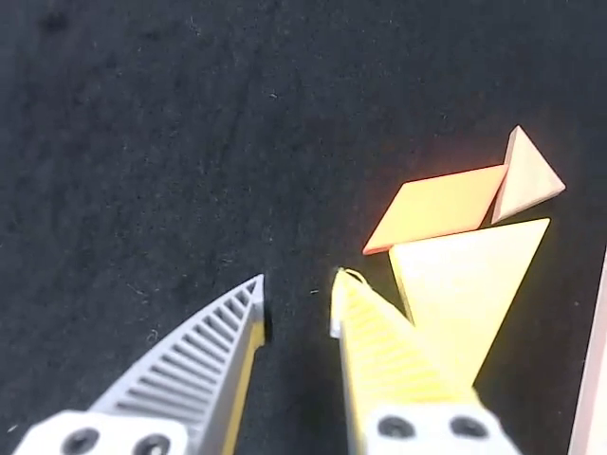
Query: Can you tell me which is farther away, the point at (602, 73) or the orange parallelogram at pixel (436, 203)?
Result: The point at (602, 73)
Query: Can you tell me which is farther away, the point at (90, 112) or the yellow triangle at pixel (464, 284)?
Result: The point at (90, 112)
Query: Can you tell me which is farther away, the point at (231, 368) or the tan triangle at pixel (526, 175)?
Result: The tan triangle at pixel (526, 175)
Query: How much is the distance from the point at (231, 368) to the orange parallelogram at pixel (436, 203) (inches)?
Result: 5 in
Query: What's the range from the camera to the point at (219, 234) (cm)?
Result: 18 cm
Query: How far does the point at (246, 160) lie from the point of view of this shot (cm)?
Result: 19 cm
